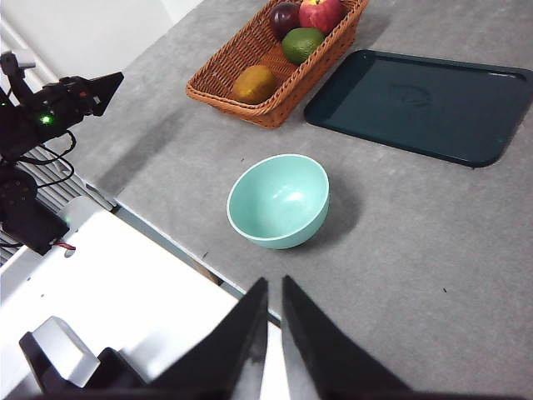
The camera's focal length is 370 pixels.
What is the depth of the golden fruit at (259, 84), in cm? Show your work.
Real size ≈ 6.8 cm
Edges: (233, 84), (276, 84)
Size in the image = 276 − 233 = 43 px
Distance = focal length × real size / size in the image = 370 × 6.8 / 43 = 58.5 cm
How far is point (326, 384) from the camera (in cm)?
6.8
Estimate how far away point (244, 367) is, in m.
0.079
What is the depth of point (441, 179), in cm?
42.2
